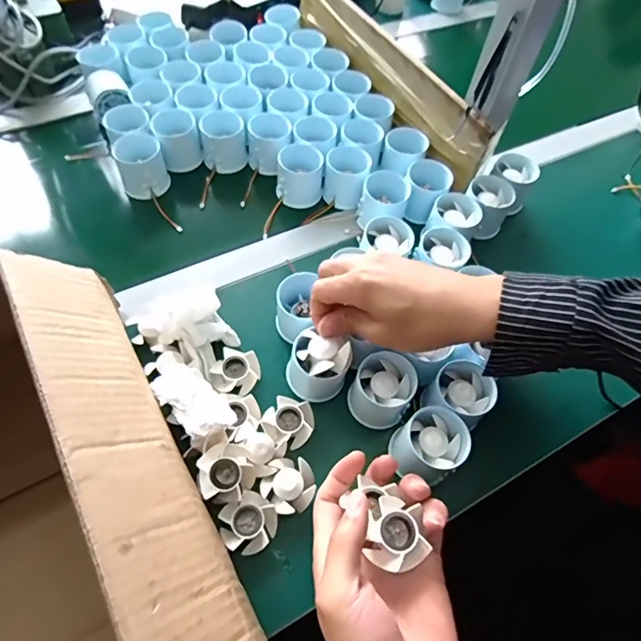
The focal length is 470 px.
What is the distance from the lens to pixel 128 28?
0.653m

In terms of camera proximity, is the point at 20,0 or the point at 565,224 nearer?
the point at 565,224

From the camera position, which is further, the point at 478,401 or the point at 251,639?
the point at 478,401

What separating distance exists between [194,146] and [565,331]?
0.466 metres

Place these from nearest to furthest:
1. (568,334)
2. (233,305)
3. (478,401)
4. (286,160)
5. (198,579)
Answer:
(198,579) < (568,334) < (478,401) < (233,305) < (286,160)

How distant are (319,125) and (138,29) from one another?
31.0 cm

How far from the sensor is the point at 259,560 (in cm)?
36.1

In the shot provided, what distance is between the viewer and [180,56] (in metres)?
0.630

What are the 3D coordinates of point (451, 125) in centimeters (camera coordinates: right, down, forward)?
(14.9, -22.2, 53.3)

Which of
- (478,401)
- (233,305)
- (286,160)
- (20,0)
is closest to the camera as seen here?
(478,401)

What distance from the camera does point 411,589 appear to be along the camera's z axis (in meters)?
0.293

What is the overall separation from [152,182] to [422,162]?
1.030 ft

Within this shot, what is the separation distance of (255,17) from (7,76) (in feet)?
1.168

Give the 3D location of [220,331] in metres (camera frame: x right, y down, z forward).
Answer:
(-0.095, 0.010, 0.444)

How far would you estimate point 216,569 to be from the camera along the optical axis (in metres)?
0.298

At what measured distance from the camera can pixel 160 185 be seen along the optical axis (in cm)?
55.6

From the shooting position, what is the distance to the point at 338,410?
1.412 feet

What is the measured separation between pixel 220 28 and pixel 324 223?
0.358 m

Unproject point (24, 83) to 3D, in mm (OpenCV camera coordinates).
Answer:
(-380, -305, 602)

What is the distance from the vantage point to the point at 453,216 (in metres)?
0.520

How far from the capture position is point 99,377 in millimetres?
334

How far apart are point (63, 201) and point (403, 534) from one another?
76.2 cm
